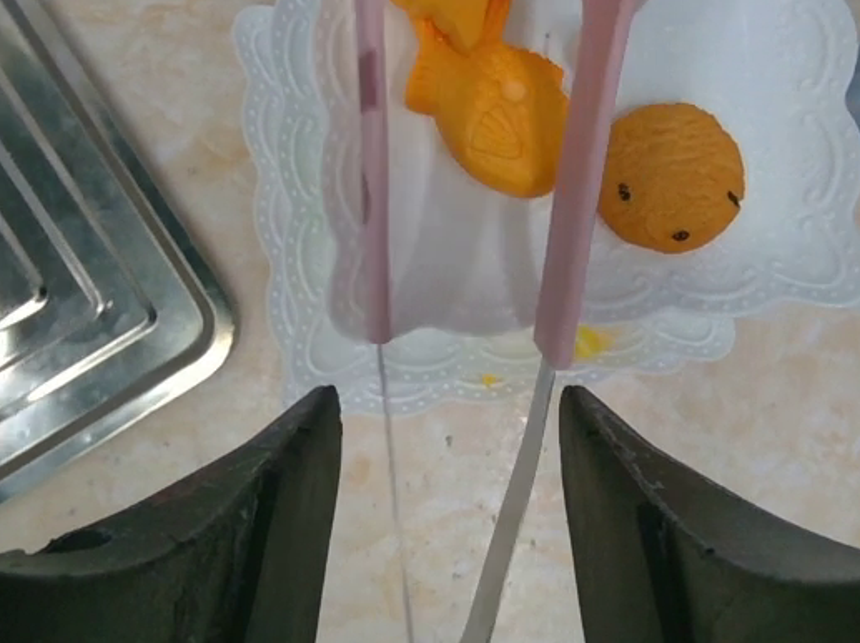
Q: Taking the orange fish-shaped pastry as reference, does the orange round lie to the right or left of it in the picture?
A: right
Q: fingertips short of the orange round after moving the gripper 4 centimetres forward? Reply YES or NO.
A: YES
